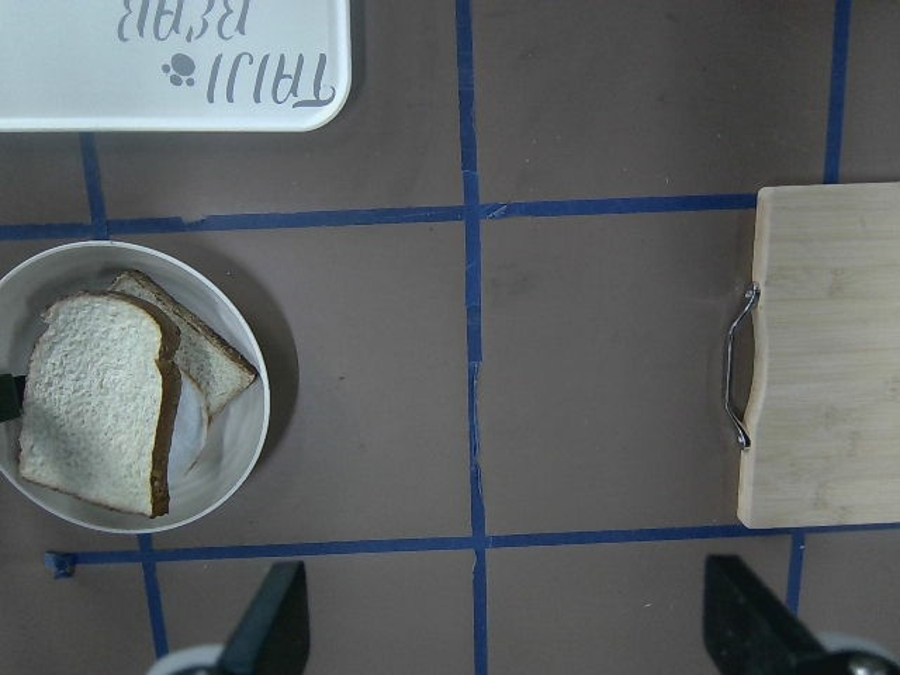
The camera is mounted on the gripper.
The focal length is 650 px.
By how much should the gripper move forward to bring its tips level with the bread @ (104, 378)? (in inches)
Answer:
The bread @ (104, 378): 9.8 in.
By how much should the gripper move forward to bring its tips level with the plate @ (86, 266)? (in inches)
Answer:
The plate @ (86, 266): 10.7 in.
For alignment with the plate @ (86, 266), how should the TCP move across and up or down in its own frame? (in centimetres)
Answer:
Go 25.0 cm to the left and 7.4 cm up.
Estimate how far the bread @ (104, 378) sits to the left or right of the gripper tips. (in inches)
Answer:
About 9.0 in to the left, I think.
